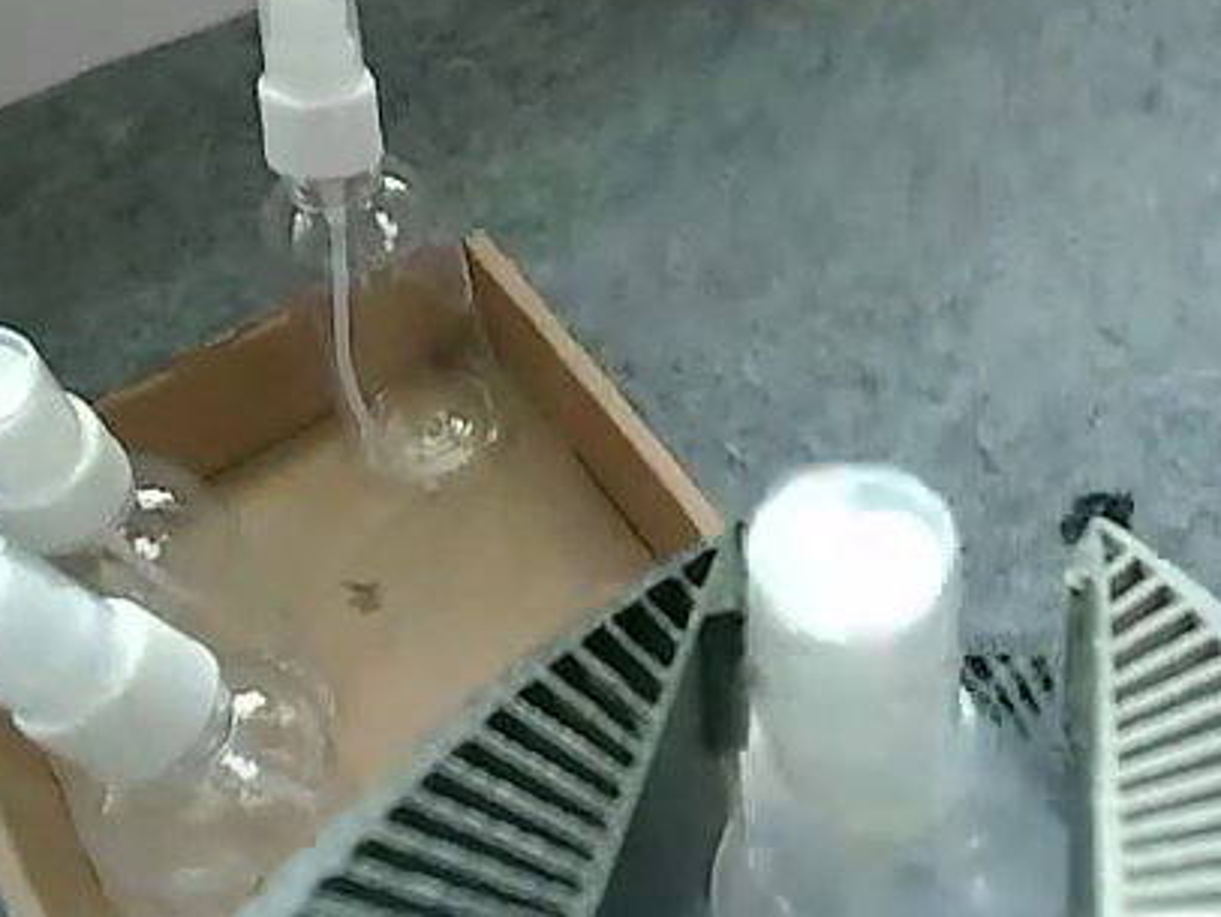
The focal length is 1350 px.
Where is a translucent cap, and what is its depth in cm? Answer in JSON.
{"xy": [91, 674], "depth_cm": 18.8}
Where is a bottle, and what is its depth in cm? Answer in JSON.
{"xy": [380, 275], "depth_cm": 30.1}
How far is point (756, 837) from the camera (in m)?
0.140
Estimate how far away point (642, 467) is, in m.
0.318
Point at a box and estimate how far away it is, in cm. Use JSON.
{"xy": [578, 503], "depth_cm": 35.0}
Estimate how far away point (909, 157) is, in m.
0.430
